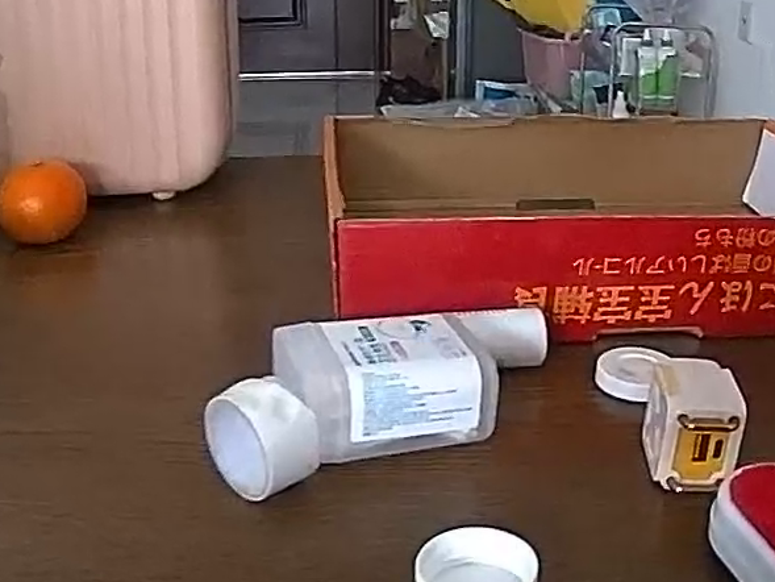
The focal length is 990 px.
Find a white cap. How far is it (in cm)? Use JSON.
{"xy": [259, 429], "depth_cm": 36.7}
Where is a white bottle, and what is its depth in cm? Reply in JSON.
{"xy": [413, 382], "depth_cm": 39.7}
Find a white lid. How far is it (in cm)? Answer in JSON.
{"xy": [479, 578], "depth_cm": 33.1}
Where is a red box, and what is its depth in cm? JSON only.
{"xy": [720, 227], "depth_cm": 48.3}
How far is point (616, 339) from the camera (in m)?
0.514
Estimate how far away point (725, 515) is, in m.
0.341
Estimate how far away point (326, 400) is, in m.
0.387
